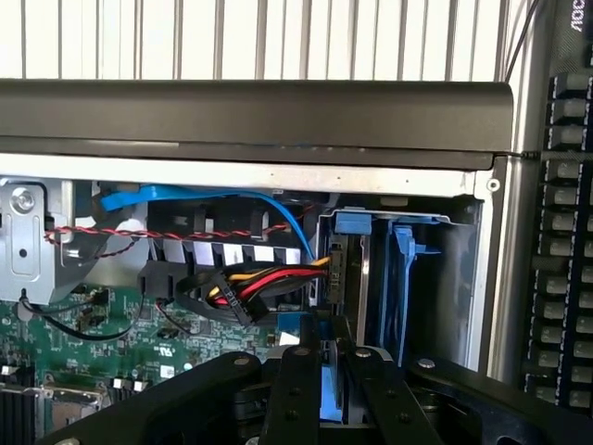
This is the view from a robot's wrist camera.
Depth estimate for the blue drive bays near (384, 269), please. Reply in plain English.
The distance from the camera to the blue drive bays near (384, 269) is 0.207 m.
Range to pixel (446, 394)? Reply in plain English.
Looking through the camera, pixel (446, 394) is about 0.094 m away.
How far is the blue drive bays near (384, 269) from pixel (189, 193)? Reply in plain English.
The 3D distance between the blue drive bays near (384, 269) and pixel (189, 193) comes to 0.114 m.
Depth of pixel (549, 164) from the viewer? Reply in plain English.
Seen from the camera, pixel (549, 164) lies at a depth of 0.274 m.
Estimate how far from the lens pixel (490, 297) is. Reply in plain English.
Seen from the camera, pixel (490, 297) lies at a depth of 0.151 m.
Which is closer to the camera if you compare pixel (535, 308) and pixel (189, 193)? Reply in plain English.
Of pixel (535, 308) and pixel (189, 193), the lower depth value goes to pixel (189, 193).
Pixel (535, 308) is how far from pixel (502, 202)? Reply in plain English.
A straight line from pixel (502, 202) to pixel (535, 308) would be 0.189 m long.
Need depth of pixel (189, 97) from the camera. Reply in plain English.
The picture puts pixel (189, 97) at a depth of 0.160 m.
